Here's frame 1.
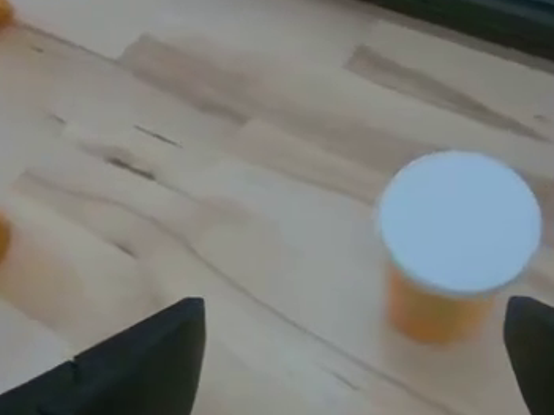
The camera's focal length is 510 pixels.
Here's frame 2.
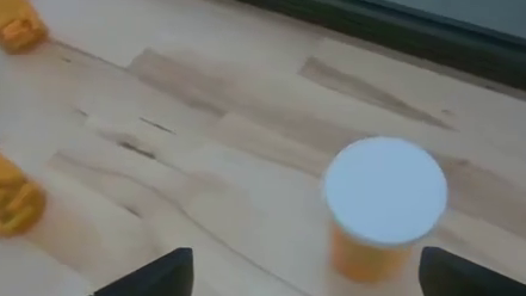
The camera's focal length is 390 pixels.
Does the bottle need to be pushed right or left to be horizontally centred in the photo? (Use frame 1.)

Left

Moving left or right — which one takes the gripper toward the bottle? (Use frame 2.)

Right

